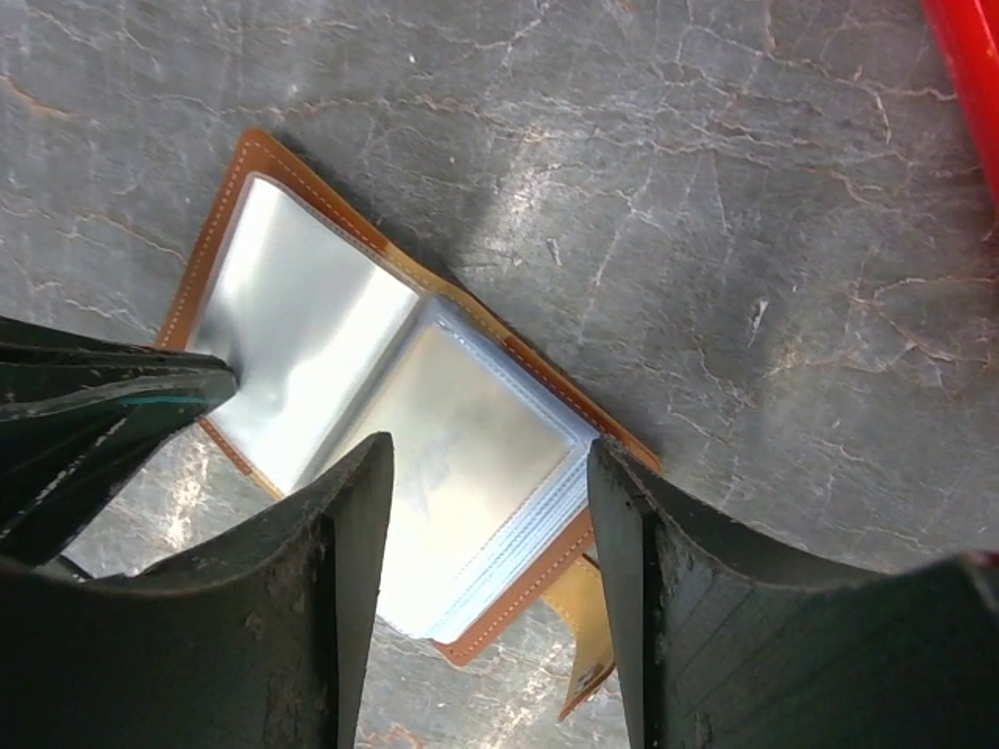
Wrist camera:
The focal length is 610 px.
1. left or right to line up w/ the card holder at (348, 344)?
Left.
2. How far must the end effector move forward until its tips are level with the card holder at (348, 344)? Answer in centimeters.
About 5 cm.
